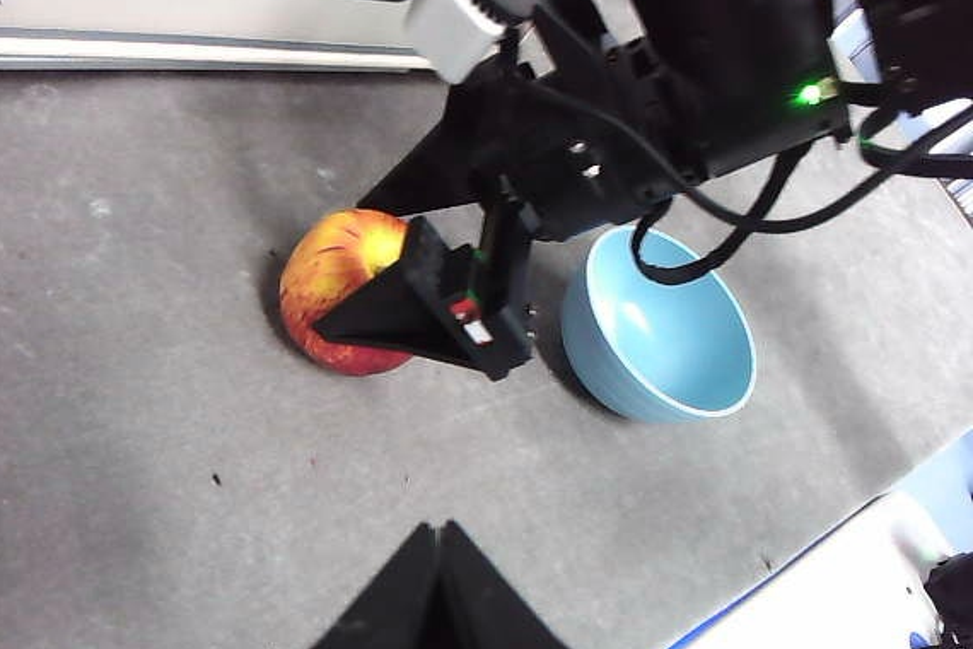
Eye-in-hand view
- Estimate the distance between the camera and the apple at (x=340, y=268). In centimetres, please.
- Approximately 32.4 centimeters.
- How far does the apple at (x=340, y=268) sit to either side of the jaws, in centimetres?
- Best guess: 4.3 centimeters left.
